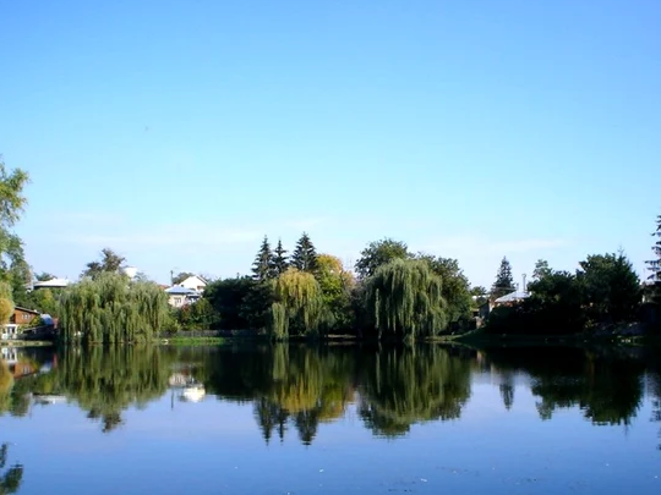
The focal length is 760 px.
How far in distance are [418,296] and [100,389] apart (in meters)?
33.0

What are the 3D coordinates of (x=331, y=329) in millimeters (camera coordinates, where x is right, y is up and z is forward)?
(60, -7732, 71065)

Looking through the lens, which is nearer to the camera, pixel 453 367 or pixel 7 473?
pixel 7 473

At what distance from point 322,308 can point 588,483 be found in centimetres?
5322

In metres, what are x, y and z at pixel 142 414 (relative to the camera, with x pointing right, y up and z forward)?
(-5.73, -5.11, 22.89)

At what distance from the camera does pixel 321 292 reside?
70156 mm

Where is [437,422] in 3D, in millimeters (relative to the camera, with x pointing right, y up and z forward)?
(2929, -4788, 20582)

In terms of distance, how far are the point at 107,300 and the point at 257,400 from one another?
114 feet

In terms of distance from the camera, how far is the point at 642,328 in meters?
57.5

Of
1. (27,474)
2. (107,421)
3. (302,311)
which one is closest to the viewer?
(27,474)

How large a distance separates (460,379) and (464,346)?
2697 cm

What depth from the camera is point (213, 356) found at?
1982 inches

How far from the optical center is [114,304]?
187ft

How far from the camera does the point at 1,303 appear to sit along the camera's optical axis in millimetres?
55284

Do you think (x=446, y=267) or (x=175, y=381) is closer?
(x=175, y=381)

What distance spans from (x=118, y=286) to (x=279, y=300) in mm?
14720

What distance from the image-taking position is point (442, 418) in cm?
2127

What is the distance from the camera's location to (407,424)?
20171mm

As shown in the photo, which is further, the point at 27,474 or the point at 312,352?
the point at 312,352

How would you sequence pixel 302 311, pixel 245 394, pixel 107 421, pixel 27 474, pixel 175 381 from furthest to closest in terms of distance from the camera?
pixel 302 311
pixel 175 381
pixel 245 394
pixel 107 421
pixel 27 474

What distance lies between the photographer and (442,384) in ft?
98.9

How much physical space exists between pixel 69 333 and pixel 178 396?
31807 millimetres

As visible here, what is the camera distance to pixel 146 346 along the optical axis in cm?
5887
